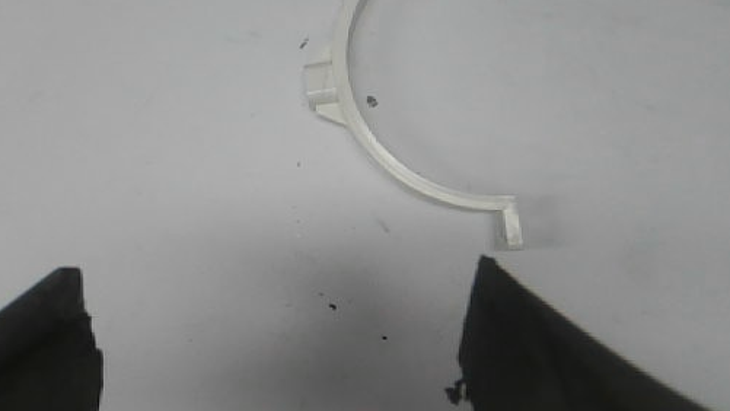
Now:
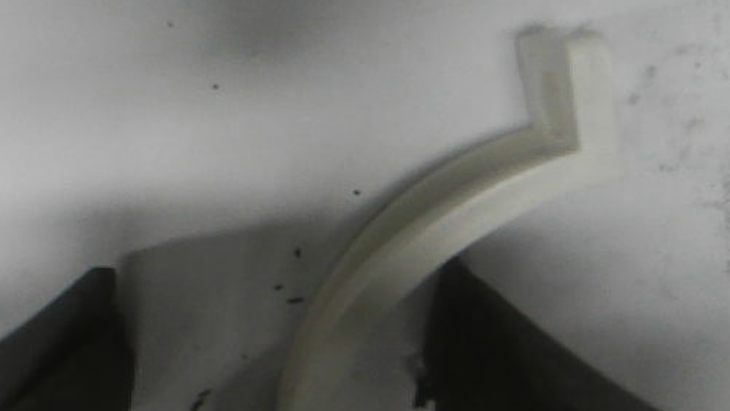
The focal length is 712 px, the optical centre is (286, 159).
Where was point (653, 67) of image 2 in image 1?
out of view
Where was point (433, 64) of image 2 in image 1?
out of view
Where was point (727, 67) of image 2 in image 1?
out of view
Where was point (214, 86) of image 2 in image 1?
out of view
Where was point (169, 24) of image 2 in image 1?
out of view
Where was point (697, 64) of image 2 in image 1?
out of view
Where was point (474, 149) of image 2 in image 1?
out of view
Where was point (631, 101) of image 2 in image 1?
out of view
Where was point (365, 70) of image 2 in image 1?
out of view
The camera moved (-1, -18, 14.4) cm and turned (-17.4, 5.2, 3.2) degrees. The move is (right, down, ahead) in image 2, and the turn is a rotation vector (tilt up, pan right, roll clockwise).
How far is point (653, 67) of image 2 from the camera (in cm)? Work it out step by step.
In image 1: out of view, so can't triangulate
Depth by eye ≈ 11.9 cm
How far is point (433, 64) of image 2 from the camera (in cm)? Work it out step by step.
In image 1: out of view, so can't triangulate
Depth by eye ≈ 11.9 cm
